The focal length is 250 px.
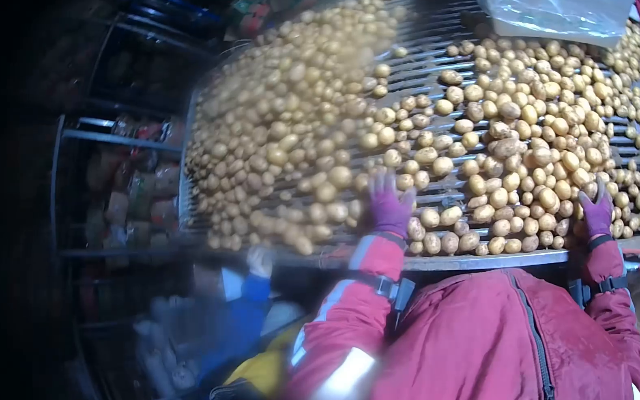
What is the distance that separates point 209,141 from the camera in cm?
84.4

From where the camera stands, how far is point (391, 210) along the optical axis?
0.480 meters

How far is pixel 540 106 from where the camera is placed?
381 millimetres

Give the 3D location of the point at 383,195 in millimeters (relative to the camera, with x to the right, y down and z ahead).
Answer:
(133, -11, 511)

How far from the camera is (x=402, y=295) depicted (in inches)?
16.41

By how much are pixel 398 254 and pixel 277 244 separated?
1.636 ft

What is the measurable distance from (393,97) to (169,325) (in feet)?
12.979

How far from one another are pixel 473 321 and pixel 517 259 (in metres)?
0.320

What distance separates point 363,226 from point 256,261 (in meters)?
0.381

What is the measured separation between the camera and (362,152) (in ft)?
2.234

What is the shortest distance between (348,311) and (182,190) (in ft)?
3.789

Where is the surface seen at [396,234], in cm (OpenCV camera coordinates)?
(14.6, 6.6, 45.9)

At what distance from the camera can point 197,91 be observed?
1173 millimetres

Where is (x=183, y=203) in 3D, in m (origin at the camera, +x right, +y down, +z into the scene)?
(-0.732, 0.013, 1.187)

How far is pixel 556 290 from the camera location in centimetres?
21.6

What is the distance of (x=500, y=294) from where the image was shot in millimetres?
244

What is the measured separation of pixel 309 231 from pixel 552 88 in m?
0.778

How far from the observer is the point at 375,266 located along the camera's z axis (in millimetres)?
416
